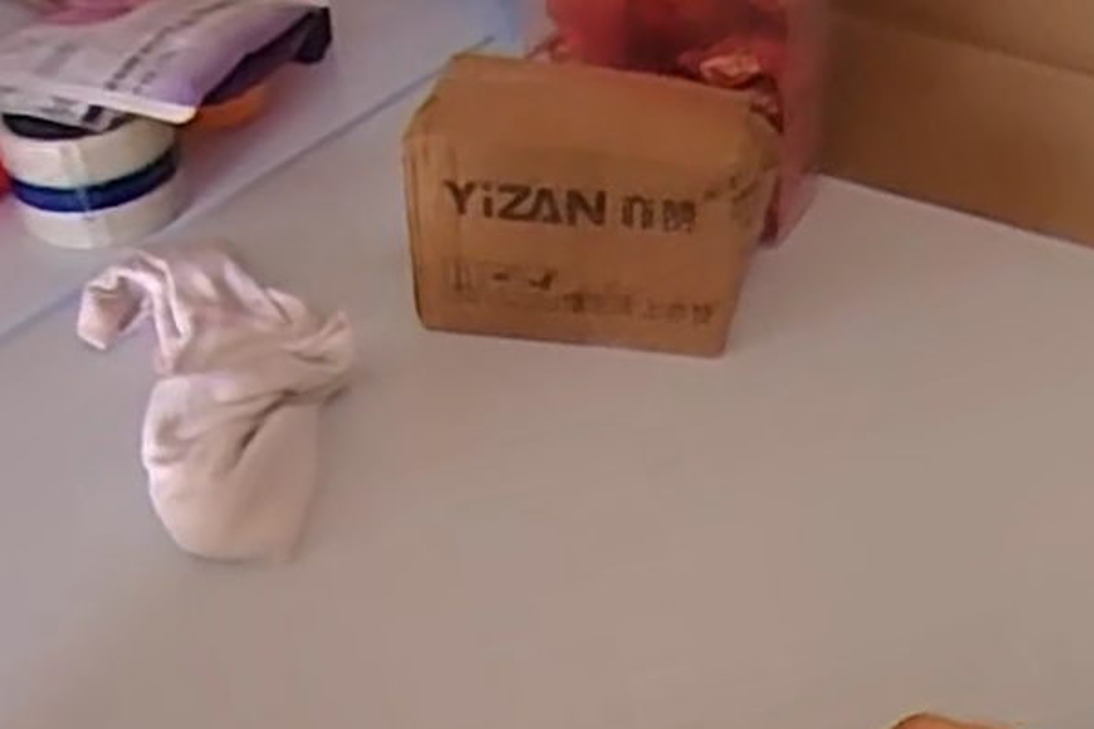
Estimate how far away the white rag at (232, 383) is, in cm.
60.4
